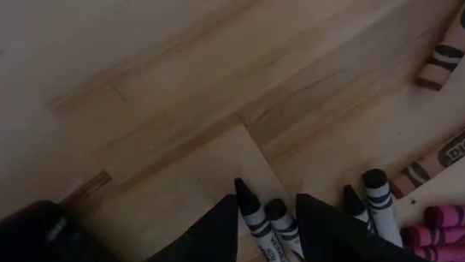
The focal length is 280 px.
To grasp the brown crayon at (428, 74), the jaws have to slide right.
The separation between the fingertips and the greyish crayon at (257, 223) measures 0.011 metres.
